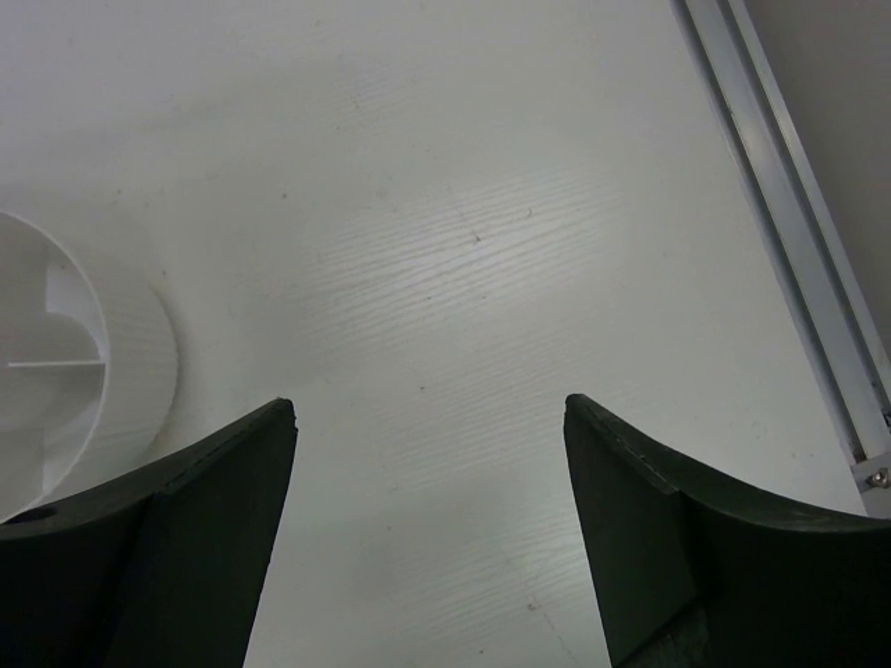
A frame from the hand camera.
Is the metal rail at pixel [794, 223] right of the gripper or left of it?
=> right
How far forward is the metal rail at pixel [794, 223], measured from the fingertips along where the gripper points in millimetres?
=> 210 millimetres
